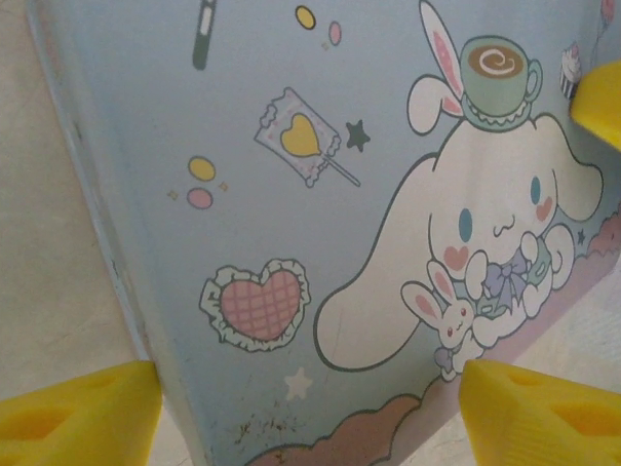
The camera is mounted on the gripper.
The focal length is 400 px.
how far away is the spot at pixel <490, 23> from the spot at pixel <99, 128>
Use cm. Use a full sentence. The straight-line distance between the spot at pixel <99, 128> and the spot at pixel <490, 23> is 8.6 centimetres.
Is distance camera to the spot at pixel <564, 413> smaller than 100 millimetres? yes
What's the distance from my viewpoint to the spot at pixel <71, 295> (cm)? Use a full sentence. The z-distance from the camera to the spot at pixel <71, 295> is 11.6 centimetres.
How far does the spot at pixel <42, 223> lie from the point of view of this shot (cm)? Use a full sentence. The camera sees the spot at pixel <42, 223> at a depth of 11.0 centimetres.
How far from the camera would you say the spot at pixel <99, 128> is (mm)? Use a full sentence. The spot at pixel <99, 128> has a depth from the camera of 49 millimetres.
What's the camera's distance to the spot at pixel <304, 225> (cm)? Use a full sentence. In this image, the depth of the spot at pixel <304, 225> is roughly 6.7 centimetres.
